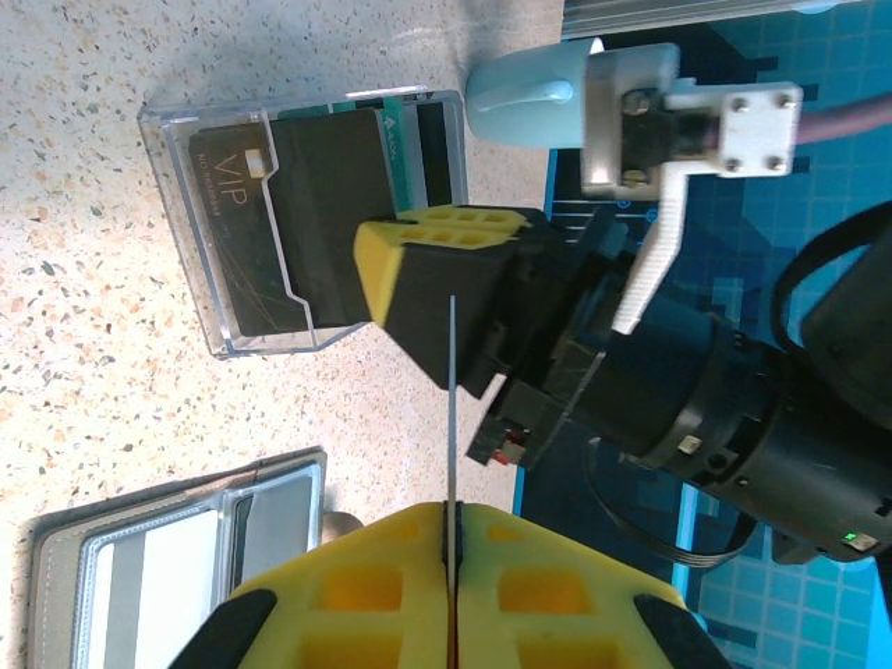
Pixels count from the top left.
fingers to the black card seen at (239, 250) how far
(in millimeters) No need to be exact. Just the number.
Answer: 172
